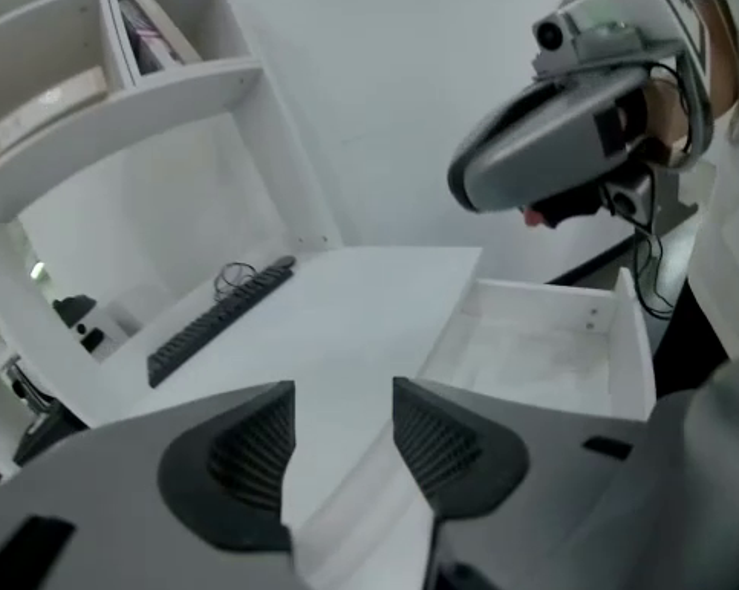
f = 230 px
Going straight from the drawer at <545, 335> to the point at <387, 421> covers 12.5 inches.
The drawer at <545, 335> has a depth from the camera of 14.1 inches.
From where the picture was taken, the point at <387, 421> is about 9.0 inches away.
Seen from the camera, the point at <354, 158> lies at a depth of 27.3 inches.
From where the picture was taken, the point at <147, 142> is about 20.6 inches away.
The distance between the camera and the point at <292, 185> comes out to 22.5 inches.
For the point at <513, 356> versus the point at <283, 306>, closer to the camera is the point at <513, 356>.
